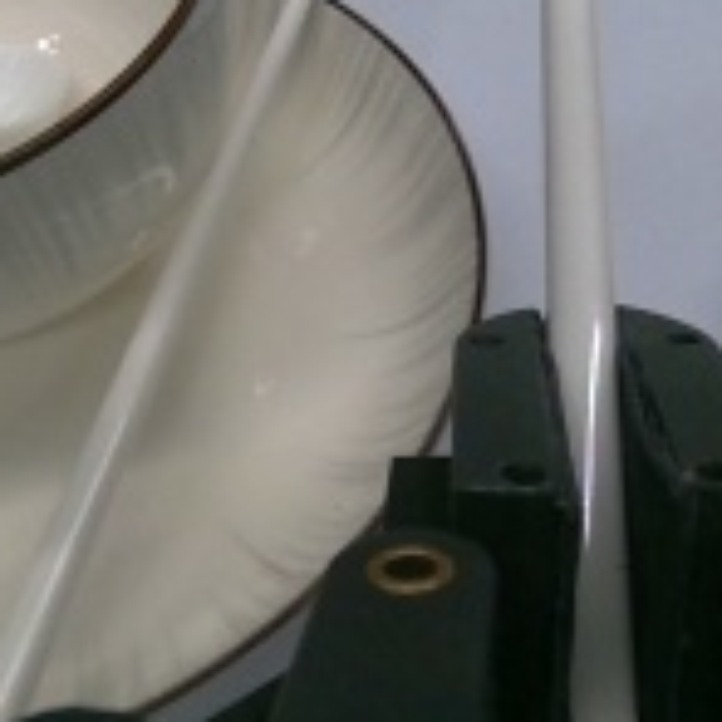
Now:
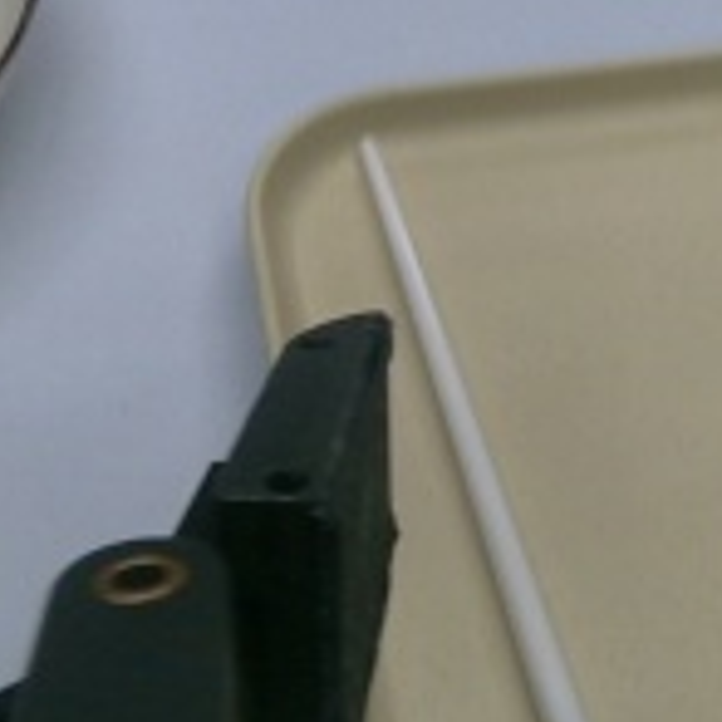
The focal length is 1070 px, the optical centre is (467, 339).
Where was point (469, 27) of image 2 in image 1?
out of view
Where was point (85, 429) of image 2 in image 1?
hidden
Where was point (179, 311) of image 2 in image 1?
hidden
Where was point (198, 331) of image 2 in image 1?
out of view
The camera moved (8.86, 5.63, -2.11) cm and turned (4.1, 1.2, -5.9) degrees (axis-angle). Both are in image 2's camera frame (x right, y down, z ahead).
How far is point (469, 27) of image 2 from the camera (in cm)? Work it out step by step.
Match in image 1: out of view, so can't triangulate
Depth ≈ 27.2 cm
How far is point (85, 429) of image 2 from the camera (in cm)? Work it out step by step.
Match in image 1: hidden, so can't triangulate
Depth ≈ 19.1 cm
